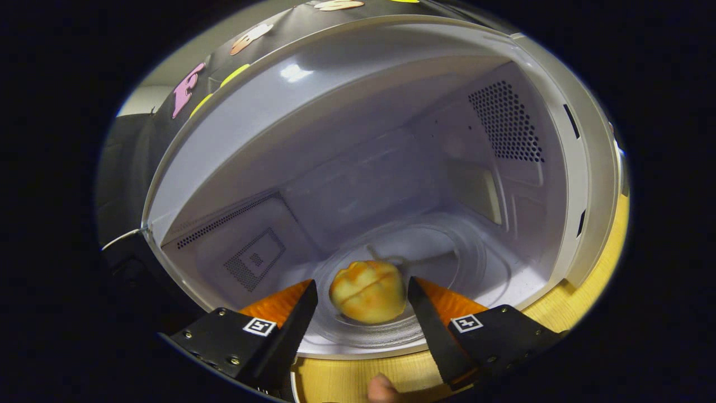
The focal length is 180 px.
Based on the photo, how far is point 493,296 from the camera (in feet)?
0.328

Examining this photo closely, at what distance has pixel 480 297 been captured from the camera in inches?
4.26

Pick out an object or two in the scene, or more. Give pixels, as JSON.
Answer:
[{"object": "glass turntable", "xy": [475, 263]}, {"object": "light wooden tabletop", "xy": [593, 280]}, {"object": "microwave", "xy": [358, 84]}]
